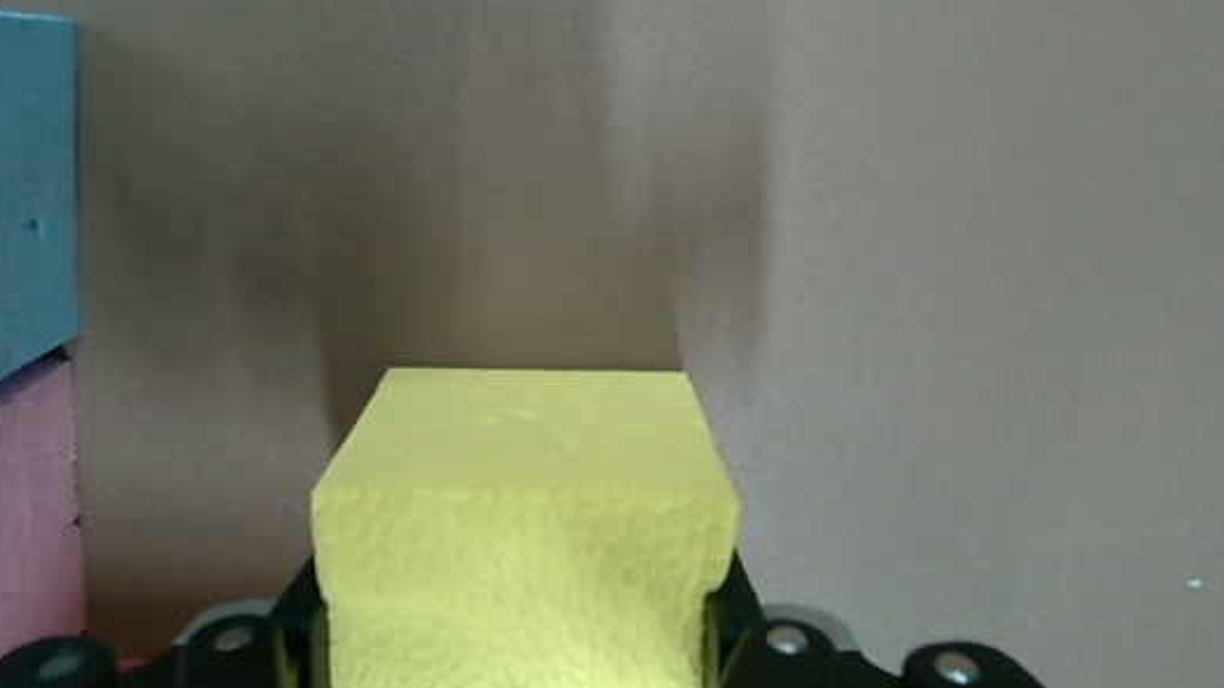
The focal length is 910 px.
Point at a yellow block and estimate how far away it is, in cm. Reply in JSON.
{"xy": [525, 528], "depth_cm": 13.0}
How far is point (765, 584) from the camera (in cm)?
19.5
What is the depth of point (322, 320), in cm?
17.8
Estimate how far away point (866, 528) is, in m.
0.193
